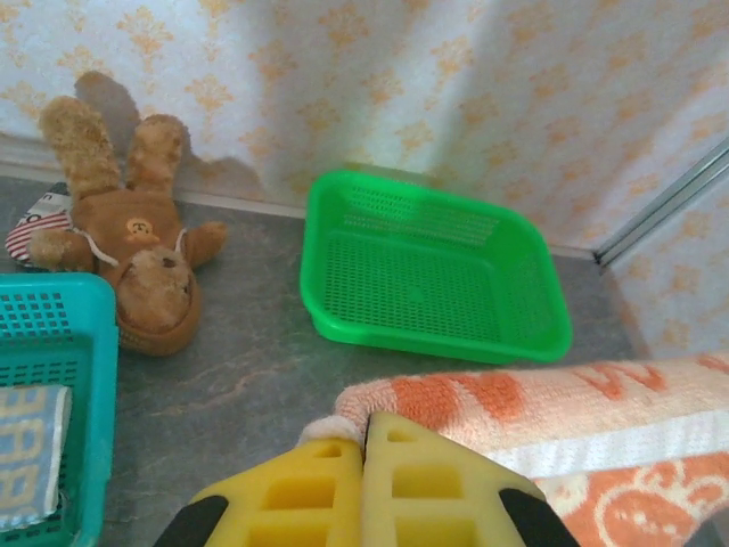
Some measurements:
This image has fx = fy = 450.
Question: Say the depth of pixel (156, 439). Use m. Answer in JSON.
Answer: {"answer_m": 0.474}

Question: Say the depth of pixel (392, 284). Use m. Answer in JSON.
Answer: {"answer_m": 0.680}

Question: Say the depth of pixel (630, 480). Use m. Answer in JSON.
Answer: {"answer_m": 0.115}

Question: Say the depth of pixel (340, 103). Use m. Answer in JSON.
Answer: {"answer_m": 0.597}

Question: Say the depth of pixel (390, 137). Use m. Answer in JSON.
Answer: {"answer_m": 0.647}

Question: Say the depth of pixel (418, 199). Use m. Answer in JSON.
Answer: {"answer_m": 0.687}

